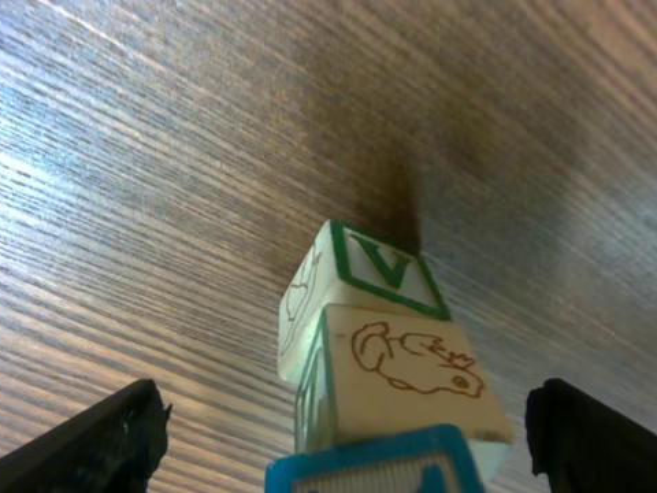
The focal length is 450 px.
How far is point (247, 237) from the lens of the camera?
11.7 centimetres

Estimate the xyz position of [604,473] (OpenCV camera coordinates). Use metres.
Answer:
(0.045, 0.037, 0.070)

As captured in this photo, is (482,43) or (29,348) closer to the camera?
(482,43)

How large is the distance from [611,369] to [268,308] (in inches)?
4.90

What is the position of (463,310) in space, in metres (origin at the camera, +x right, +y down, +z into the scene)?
(0.042, 0.020, 0.135)

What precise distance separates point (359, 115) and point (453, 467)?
0.247ft

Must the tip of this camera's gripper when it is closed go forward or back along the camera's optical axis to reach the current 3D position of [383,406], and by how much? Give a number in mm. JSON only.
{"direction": "back", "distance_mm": 26}

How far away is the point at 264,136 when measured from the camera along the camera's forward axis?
0.10 metres

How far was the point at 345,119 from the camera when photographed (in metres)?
0.10

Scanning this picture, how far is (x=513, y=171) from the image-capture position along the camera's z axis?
11.3 cm

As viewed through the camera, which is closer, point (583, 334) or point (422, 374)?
point (422, 374)

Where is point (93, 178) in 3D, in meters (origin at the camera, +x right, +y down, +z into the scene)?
(-0.055, -0.016, 0.107)

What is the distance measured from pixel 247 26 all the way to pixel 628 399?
18.2 centimetres

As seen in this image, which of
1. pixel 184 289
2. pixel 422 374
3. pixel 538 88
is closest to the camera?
pixel 422 374

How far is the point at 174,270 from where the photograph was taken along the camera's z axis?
0.12 meters

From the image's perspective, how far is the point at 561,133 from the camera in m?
0.11

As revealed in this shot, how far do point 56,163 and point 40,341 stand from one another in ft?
0.18

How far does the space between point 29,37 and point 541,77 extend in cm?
11.1

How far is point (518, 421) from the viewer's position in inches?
6.47

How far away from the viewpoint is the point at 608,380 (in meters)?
0.16

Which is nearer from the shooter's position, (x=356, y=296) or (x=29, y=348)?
(x=356, y=296)

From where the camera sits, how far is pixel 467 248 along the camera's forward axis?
0.12 meters

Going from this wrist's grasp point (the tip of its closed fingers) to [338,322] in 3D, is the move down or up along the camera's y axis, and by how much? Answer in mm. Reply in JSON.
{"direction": "up", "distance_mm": 20}

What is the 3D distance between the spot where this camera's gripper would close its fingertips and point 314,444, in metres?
0.03

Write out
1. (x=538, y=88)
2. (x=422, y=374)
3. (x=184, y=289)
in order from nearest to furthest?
(x=422, y=374) < (x=538, y=88) < (x=184, y=289)

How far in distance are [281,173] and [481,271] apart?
6.5 centimetres

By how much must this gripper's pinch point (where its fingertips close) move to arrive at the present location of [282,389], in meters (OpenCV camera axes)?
(-0.019, 0.013, 0.051)
